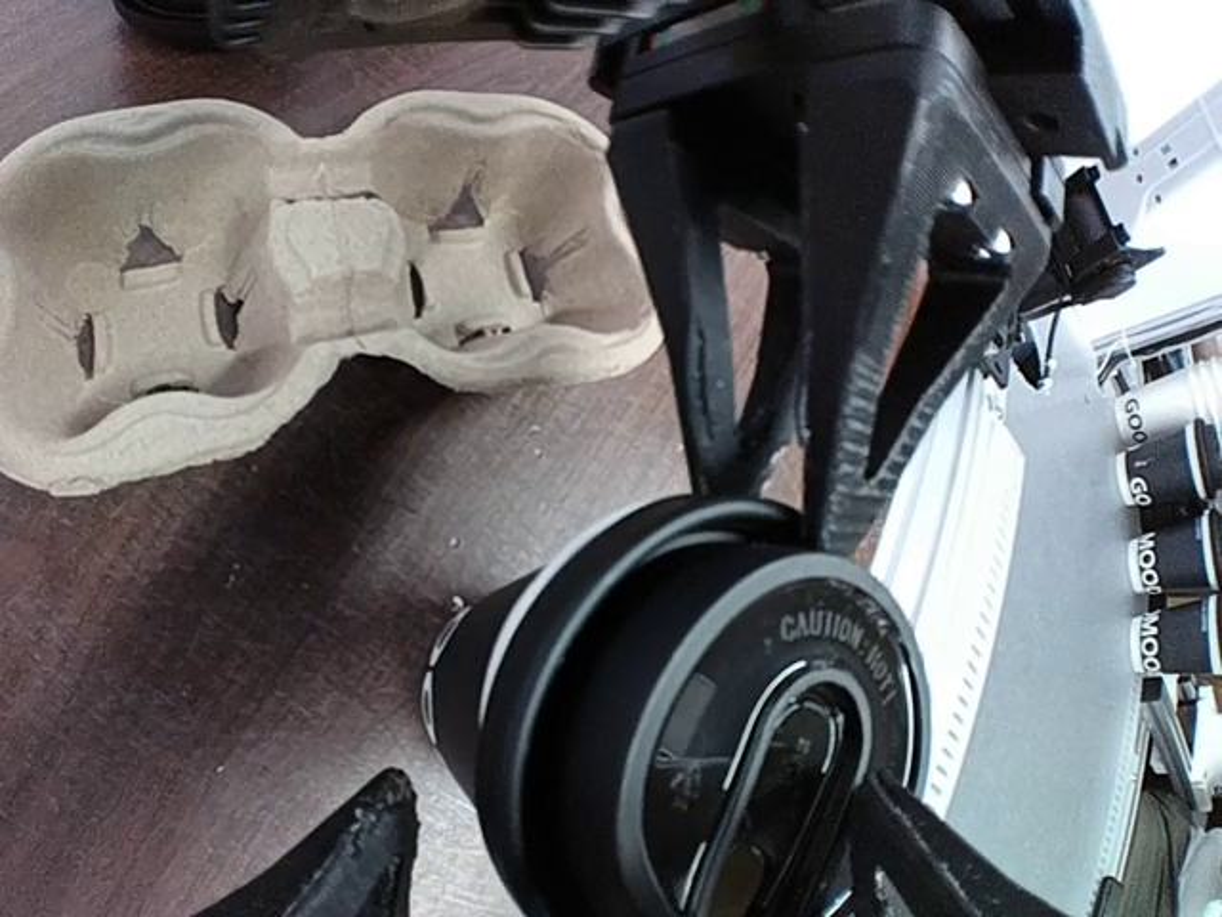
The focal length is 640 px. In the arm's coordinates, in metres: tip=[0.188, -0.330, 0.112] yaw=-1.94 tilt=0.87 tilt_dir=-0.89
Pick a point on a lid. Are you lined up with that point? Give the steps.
Lid: pixel (764, 744)
Spot straight below the gripper: (635, 811)
Error right in the image ≈ 0.011 m
Error up in the image ≈ 0.012 m
Image right, in the arm's axes = (cos(yaw), sin(yaw)) = (cos(-1.94), sin(-1.94)) = (-0.361, -0.933)
Image up, in the arm's axes = (-sin(yaw), cos(yaw)) = (0.933, -0.361)
Move = error right * image right + error up * image up = 0.011 * (-0.361, -0.933) + 0.012 * (0.933, -0.361) = (0.007, -0.015) m
Target = tip + move = (0.188, -0.330) + (0.007, -0.015) = (0.195, -0.345) m
Distance to move = sqrt(0.007^2 + (-0.015)^2) = 0.017 m
Lined up (within 0.02 m)? 0.017 < 0.02, so yes
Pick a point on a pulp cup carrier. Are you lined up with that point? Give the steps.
Pulp cup carrier: pixel (325, 287)
Spot straight below the gripper: (635, 811)
Error right in the image ≈ -0.057 m
Error up in the image ≈ 0.113 m
Image right, in the arm's axes = (cos(yaw), sin(yaw)) = (cos(-1.94), sin(-1.94)) = (-0.361, -0.933)
Image up, in the arm's axes = (-sin(yaw), cos(yaw)) = (0.933, -0.361)
Move = error right * image right + error up * image up = -0.057 * (-0.361, -0.933) + 0.113 * (0.933, -0.361) = (0.126, 0.012) m
Target = tip + move = (0.188, -0.330) + (0.126, 0.012) = (0.314, -0.318) m
Distance to move = sqrt(0.126^2 + 0.012^2) = 0.127 m
Lined up (within 0.02 m)? 0.127 >= 0.02, so no
